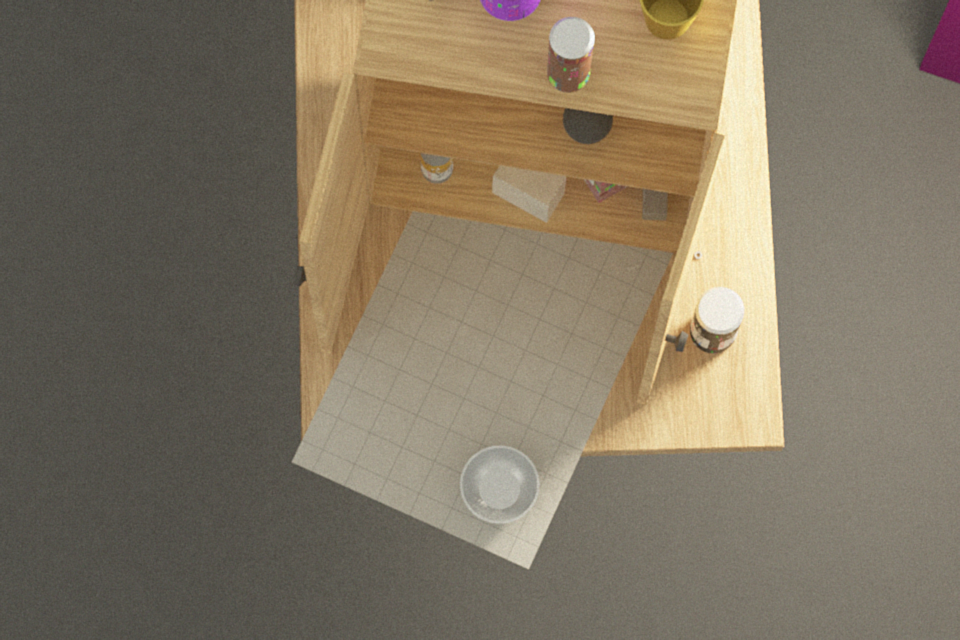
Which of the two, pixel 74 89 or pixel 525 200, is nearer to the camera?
pixel 525 200

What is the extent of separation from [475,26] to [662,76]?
0.788 feet

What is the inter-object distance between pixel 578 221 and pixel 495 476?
1.268 feet

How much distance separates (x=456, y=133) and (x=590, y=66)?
367 millimetres

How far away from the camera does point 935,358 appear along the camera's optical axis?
16.454 ft

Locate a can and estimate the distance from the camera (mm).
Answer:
(716, 320), 4069 mm

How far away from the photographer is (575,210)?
4.23 meters

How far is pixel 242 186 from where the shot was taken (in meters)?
5.08

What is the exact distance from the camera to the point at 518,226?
4223 mm

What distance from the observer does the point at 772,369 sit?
417.8cm

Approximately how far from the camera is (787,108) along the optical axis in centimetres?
512.5

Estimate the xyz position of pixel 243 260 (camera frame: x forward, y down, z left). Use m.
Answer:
(5.052, -0.101, 0.401)

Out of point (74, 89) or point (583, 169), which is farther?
point (74, 89)

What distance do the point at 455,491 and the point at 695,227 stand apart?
67.3 centimetres

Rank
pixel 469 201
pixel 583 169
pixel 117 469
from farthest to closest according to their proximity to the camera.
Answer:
pixel 117 469 > pixel 469 201 > pixel 583 169

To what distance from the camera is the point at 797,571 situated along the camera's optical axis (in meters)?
4.92

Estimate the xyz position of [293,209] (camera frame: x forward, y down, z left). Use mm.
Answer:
(5075, -188, 317)

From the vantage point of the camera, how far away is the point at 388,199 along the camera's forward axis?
4.23 m

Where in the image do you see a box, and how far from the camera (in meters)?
[529, 190], 4.151 meters
